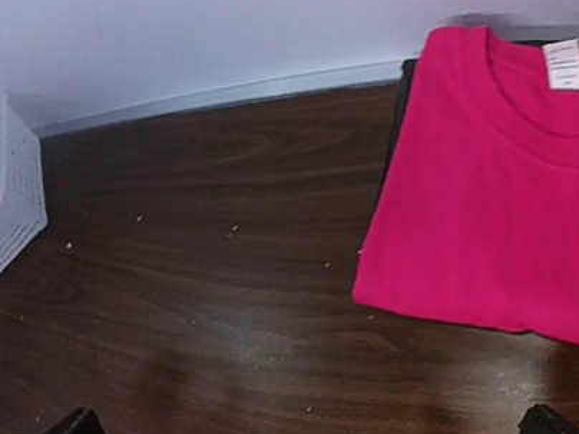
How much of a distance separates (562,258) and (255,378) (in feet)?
0.885

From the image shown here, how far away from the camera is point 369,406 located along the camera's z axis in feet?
1.159

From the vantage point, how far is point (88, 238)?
0.589 meters

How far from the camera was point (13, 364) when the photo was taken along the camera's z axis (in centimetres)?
60.1

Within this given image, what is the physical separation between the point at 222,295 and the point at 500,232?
266mm

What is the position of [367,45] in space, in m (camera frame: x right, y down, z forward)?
(0.074, -0.162, 0.435)

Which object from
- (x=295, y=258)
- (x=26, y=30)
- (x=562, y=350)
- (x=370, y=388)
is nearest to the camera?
(x=562, y=350)

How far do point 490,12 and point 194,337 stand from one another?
39.9 centimetres

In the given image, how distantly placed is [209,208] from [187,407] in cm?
20.2

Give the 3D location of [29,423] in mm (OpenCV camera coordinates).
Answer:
(-348, 280, 549)

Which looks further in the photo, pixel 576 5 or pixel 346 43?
pixel 346 43

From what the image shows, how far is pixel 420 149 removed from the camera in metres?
0.338

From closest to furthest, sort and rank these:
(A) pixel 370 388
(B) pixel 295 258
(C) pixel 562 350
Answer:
(C) pixel 562 350 → (A) pixel 370 388 → (B) pixel 295 258

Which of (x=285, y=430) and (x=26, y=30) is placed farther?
(x=26, y=30)

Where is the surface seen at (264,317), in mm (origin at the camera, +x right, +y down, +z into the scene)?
(-22, 89, 426)

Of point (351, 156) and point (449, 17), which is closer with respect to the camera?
point (449, 17)

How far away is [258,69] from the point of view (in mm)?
511

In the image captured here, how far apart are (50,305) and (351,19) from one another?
51.1 centimetres

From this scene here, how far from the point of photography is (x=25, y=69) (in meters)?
0.590

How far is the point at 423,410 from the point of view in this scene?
1.089ft

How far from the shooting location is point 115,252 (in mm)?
553

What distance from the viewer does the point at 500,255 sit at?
0.279m

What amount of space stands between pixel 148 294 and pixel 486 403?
353 mm
